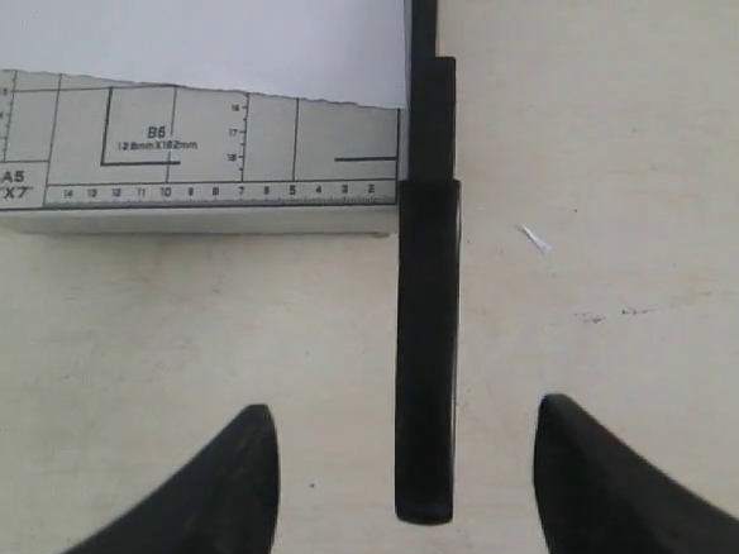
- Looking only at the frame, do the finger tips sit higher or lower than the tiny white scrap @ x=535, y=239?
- lower
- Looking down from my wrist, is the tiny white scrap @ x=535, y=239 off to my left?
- no
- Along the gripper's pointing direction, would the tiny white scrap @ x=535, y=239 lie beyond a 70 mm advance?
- yes
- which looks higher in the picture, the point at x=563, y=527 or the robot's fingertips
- the robot's fingertips
